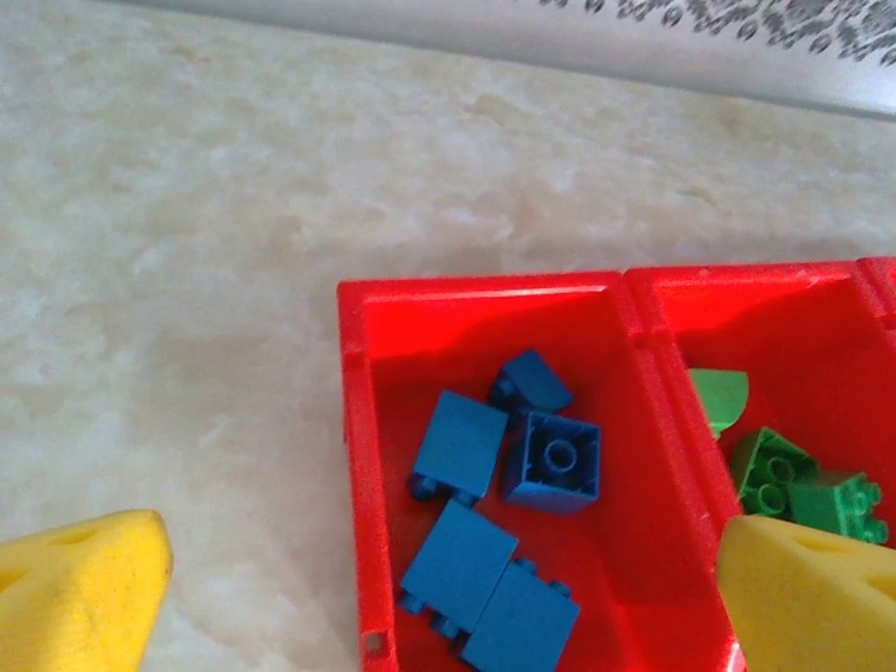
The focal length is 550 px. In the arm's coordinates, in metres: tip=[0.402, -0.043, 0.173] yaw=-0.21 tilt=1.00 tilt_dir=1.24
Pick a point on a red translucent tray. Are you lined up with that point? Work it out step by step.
Red translucent tray: pixel (367, 462)
Where the gripper would land if lowered straight down: (394, 594)
Error right in the picture ~ -0.011 m
Error up in the picture ~ 0.039 m
Picture right, in the arm's axes = (cos(yaw), sin(yaw)) = (cos(-0.21), sin(-0.21)) = (0.978, -0.208)
Picture up, in the arm's axes = (-sin(yaw), cos(yaw)) = (0.208, 0.978)
Move = error right * picture right + error up * picture up = -0.011 * (0.978, -0.208) + 0.039 * (0.208, 0.978) = (-0.003, 0.040) m
Target = tip + move = (0.402, -0.043) + (-0.003, 0.040) = (0.399, -0.003) m
Distance to move = sqrt((-0.003)**2 + 0.040**2) = 0.040 m
Lined up (within 0.02 m)? 0.040 >= 0.02, so no
